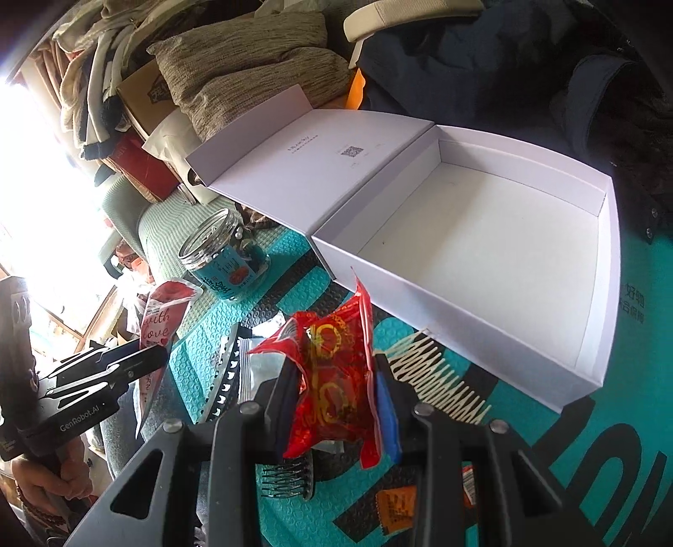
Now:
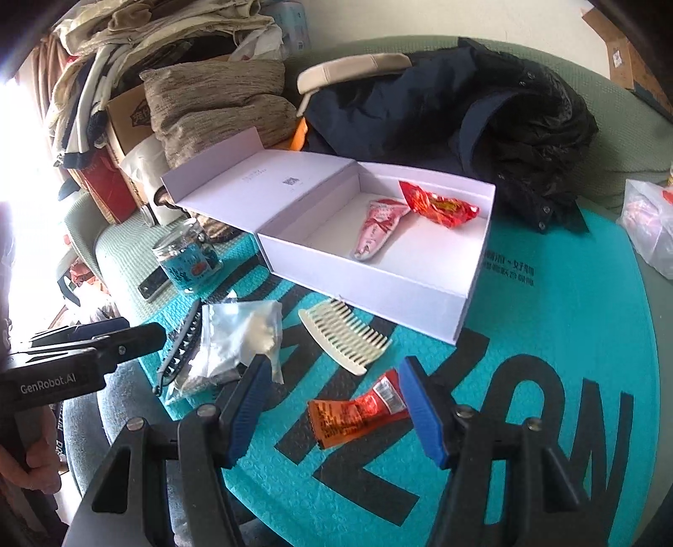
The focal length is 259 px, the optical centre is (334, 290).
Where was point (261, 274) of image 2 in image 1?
[320, 280]
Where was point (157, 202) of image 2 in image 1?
[192, 181]
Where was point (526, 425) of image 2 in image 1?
on the gripper
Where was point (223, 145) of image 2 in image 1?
[261, 109]
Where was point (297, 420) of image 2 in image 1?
[361, 496]
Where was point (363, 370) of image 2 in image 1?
hidden
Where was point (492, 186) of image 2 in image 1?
[608, 177]
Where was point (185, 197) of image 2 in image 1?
[217, 179]
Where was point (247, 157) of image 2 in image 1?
[293, 120]
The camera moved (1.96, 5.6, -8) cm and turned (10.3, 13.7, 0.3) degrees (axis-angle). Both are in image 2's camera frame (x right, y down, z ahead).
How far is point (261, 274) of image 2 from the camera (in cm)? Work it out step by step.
In image 1: (320, 280)
Lens distortion: small
With the camera's turn undone = (320, 280) rotated by (-10.3, -13.7, -0.3) degrees = (255, 328)
Disparity in y = 328 − 274 = 54 px
Pixels from centre = 328 − 290 = 38 px
Depth = (focal length × move down − pixels from centre × move ahead) ÷ disparity = (259 × 5.6 − 38 × (-8)) ÷ 54 = (1450.4 − (-304)) ÷ 54 = 1754.4 ÷ 54 = 32.5 cm
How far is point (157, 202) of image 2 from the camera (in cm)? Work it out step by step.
In image 1: (192, 181)
Lens distortion: too large to triangulate
Depth ≈ 45.7 cm
